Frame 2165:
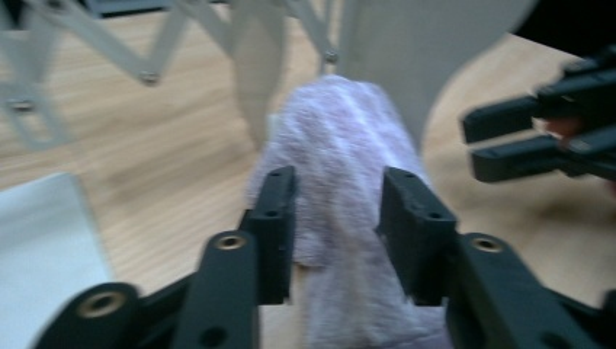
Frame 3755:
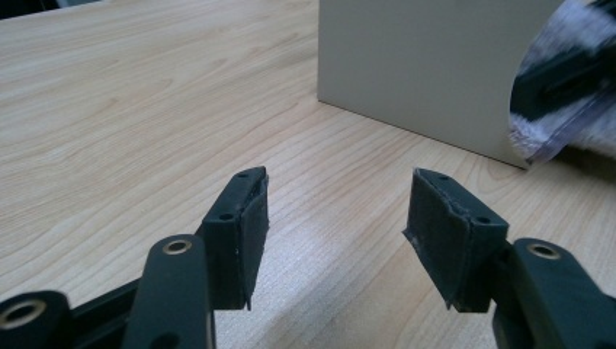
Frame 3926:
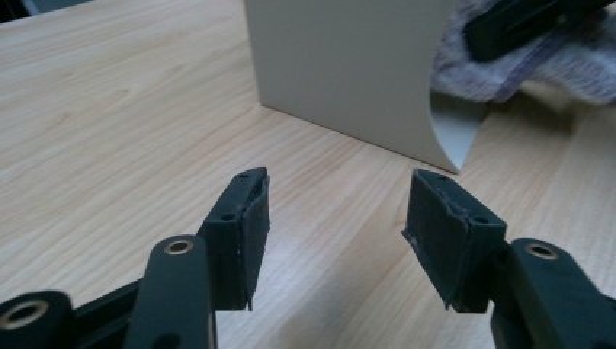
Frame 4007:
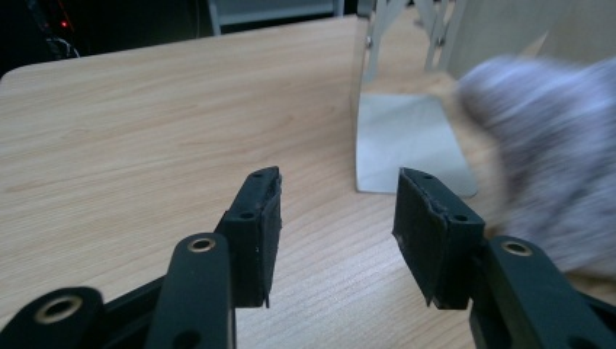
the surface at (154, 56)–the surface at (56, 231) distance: 0.269 metres
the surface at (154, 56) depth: 0.386 metres
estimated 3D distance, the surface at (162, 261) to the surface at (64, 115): 0.206 metres
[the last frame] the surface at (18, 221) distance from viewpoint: 0.195 metres
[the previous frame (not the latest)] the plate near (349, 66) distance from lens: 0.177 metres
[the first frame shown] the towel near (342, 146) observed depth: 0.147 metres
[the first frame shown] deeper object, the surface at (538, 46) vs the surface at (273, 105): the surface at (538, 46)
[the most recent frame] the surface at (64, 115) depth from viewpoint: 0.286 metres
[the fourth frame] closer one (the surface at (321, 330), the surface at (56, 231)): the surface at (321, 330)
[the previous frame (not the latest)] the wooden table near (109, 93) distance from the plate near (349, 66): 0.185 metres
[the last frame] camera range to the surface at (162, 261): 0.176 metres
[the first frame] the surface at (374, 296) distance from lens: 0.101 metres
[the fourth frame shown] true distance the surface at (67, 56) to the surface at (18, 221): 1.535 metres
